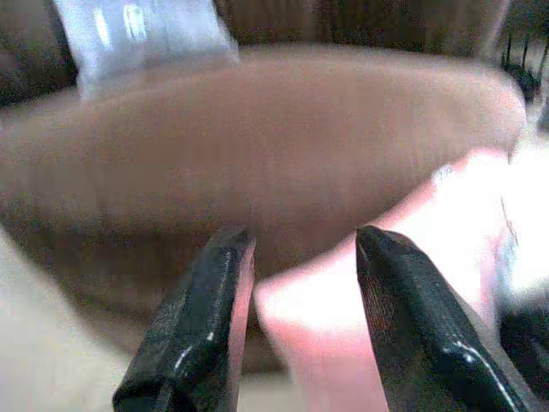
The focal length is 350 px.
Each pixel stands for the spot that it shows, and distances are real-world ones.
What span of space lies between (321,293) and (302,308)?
1.6 centimetres

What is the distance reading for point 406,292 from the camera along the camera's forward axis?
6.6cm

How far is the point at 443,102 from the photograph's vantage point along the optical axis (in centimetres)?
38.8

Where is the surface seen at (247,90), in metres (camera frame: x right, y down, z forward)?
(-0.034, -0.135, 0.391)

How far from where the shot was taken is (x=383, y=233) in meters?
0.087

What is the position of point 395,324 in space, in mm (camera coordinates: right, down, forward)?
(24, 23, 70)

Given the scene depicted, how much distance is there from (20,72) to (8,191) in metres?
0.242

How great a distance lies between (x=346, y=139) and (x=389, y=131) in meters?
0.047

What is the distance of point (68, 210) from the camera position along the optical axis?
324 millimetres

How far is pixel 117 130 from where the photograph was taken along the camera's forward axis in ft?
1.158

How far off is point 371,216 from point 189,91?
0.806 ft

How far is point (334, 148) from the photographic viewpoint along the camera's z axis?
0.327 m

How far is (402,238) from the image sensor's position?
0.084 m

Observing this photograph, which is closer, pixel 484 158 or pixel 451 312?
pixel 451 312

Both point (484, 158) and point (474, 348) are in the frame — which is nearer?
point (474, 348)

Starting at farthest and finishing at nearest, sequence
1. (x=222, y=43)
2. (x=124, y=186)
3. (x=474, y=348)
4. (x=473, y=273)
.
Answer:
(x=222, y=43), (x=124, y=186), (x=473, y=273), (x=474, y=348)

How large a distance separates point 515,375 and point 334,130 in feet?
0.996

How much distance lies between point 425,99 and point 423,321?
0.385 m

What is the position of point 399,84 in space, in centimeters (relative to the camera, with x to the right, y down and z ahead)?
(14.3, -14.8, 40.7)

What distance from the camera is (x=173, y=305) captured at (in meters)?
0.064

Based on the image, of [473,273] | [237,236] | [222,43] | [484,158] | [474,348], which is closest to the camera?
[474,348]

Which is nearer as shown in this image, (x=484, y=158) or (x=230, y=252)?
(x=230, y=252)

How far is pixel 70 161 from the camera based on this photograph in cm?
33.5
